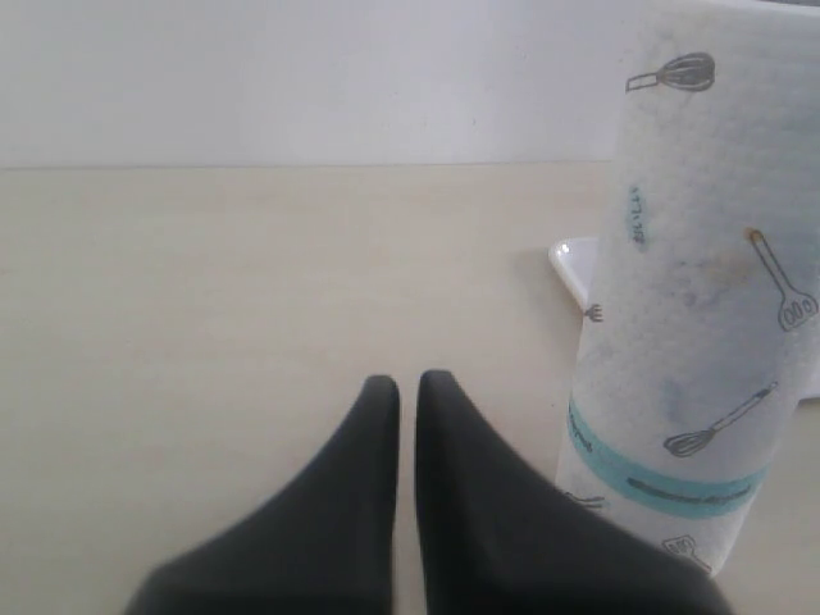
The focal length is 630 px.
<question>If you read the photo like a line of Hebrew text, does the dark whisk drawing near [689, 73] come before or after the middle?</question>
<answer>Before.</answer>
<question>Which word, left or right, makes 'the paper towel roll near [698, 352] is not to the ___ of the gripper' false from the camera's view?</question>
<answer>Right.</answer>
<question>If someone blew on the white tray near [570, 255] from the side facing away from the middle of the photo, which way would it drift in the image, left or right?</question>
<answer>Left.</answer>
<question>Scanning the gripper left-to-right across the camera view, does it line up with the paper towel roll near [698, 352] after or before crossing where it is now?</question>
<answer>After.</answer>
